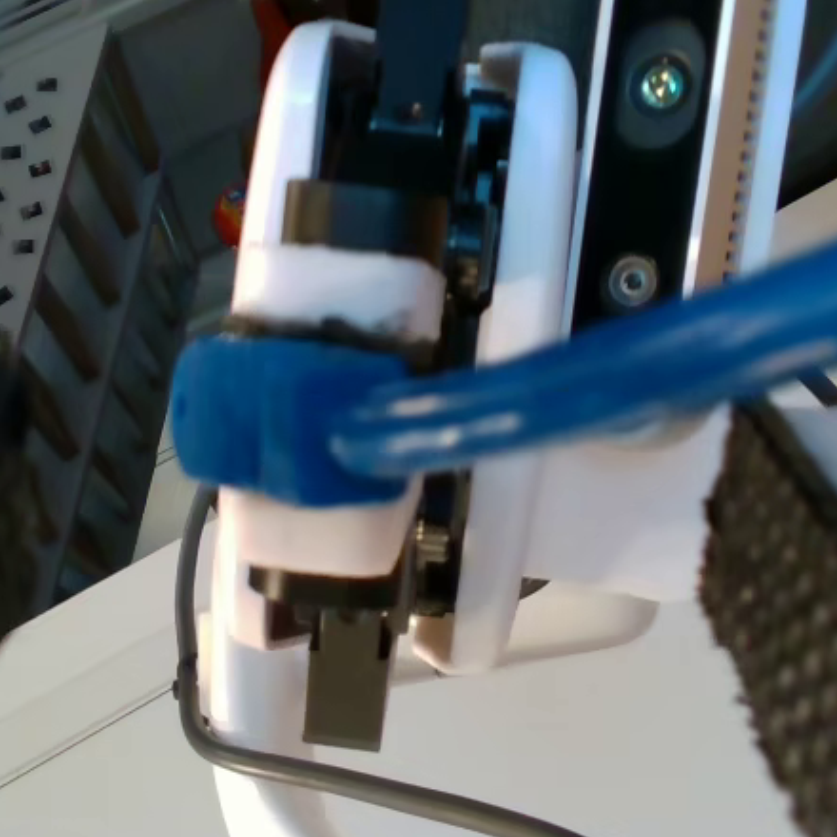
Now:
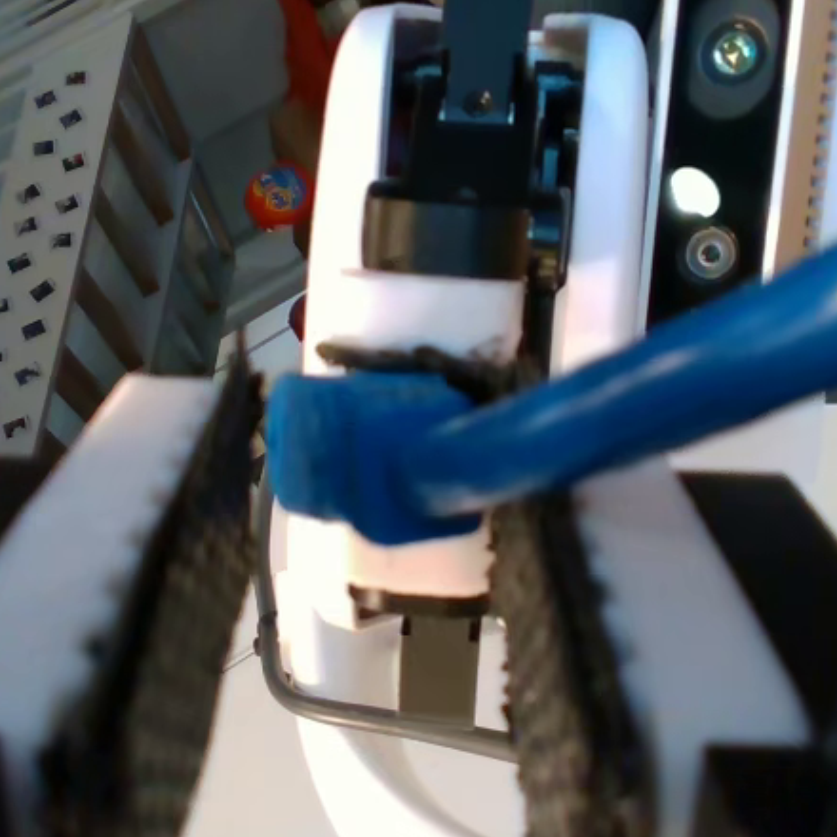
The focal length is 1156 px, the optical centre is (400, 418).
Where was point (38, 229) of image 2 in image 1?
[1, 234]
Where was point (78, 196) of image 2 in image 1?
[44, 203]
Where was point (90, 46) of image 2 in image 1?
[63, 54]
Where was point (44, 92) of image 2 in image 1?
[14, 97]
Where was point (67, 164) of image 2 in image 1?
[34, 171]
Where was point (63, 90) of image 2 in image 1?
[34, 96]
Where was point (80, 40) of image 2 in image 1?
[54, 47]
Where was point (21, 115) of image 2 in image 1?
out of view
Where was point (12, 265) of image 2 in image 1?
out of view
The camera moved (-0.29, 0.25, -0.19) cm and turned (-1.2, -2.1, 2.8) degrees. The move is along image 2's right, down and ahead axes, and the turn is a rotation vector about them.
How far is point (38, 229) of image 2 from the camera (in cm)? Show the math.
In image 1: (1, 234)
Lens distortion: small
With the camera's turn undone = (1, 234) rotated by (1.2, 2.1, -2.8) degrees = (38, 230)
Shift in y = 230 − 229 = 1 px, too small to triangulate
Estimated depth ≈ 327.4 cm
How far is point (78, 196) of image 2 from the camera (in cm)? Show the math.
In image 1: (44, 203)
Lens distortion: small
With the camera's turn undone = (44, 203) rotated by (1.2, 2.1, -2.8) degrees = (78, 197)
Shift in y = 197 − 196 = 1 px, too small to triangulate
Estimated depth ≈ 329.0 cm
